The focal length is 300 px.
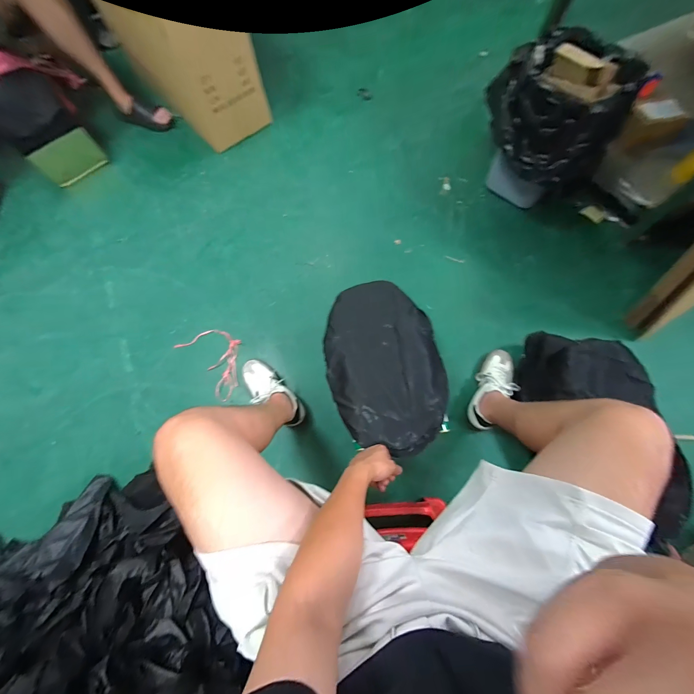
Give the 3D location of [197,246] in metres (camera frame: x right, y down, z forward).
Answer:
(-0.601, -0.402, 1.189)

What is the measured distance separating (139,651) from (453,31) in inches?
104.42

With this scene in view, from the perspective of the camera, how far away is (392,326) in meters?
0.753

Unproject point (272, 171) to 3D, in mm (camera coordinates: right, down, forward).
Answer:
(-327, -771, 1302)

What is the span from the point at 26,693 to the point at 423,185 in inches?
73.79

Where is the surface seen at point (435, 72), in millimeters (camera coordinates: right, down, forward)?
(434, -1344, 1451)

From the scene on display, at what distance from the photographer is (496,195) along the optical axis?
119.8 centimetres

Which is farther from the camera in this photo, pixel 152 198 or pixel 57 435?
pixel 152 198

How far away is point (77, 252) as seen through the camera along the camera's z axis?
120.0 centimetres

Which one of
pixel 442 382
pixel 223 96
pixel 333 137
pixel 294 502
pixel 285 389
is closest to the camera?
pixel 294 502

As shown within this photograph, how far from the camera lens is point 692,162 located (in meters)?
0.967

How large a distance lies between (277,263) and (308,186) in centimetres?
37.0

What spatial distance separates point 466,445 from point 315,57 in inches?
76.65

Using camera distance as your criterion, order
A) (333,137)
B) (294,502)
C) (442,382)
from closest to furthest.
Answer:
(294,502)
(442,382)
(333,137)

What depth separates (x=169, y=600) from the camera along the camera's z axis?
69.1 cm

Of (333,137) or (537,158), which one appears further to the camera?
(333,137)

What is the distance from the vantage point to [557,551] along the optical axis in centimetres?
38.1

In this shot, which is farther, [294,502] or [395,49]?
[395,49]

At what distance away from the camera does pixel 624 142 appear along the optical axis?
3.272 feet

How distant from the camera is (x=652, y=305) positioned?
3.041ft

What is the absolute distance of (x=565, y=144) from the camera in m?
0.872

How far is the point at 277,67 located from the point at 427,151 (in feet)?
2.943

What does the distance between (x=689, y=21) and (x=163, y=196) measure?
2290 millimetres
